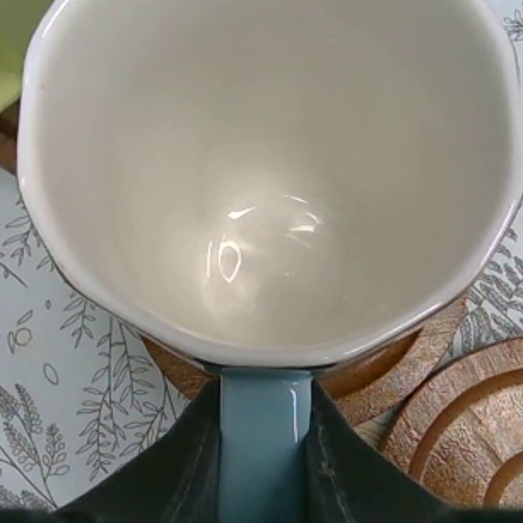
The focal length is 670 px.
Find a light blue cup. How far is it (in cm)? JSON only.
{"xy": [272, 168], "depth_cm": 15.8}
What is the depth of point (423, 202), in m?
0.134
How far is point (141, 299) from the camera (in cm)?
12.2
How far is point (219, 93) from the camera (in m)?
0.142
